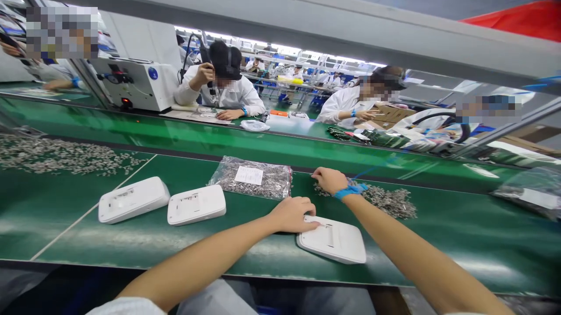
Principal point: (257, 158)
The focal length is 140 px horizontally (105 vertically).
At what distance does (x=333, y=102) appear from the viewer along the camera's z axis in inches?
41.91

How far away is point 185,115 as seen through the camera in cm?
81.7

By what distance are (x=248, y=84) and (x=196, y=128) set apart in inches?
21.48

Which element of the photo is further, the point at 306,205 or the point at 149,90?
the point at 149,90

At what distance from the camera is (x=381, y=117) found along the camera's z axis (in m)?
2.818

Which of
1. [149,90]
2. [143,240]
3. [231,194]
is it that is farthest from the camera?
[149,90]

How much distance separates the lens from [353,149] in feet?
3.605

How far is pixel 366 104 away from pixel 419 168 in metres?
0.752

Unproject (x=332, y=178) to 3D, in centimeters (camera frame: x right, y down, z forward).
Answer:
(20.4, 7.2, 37.3)

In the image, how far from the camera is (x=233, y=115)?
0.846 metres

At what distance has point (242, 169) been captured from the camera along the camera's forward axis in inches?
17.21

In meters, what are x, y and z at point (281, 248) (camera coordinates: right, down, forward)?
(0.055, 0.262, 0.300)

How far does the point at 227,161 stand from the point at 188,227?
26.4cm

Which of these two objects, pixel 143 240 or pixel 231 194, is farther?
pixel 231 194

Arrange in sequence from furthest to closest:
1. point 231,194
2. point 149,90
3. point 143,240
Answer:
point 149,90 > point 231,194 > point 143,240

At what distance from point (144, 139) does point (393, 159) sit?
1.795 metres

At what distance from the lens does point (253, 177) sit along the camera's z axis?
1.381 ft

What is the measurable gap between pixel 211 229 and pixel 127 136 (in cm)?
100.1

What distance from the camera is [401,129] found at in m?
0.997

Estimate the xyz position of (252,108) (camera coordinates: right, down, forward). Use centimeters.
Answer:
(-2.6, -43.7, 91.0)

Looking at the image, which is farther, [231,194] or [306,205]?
[231,194]

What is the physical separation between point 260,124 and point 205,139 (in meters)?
0.491

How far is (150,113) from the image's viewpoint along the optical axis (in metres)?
0.775
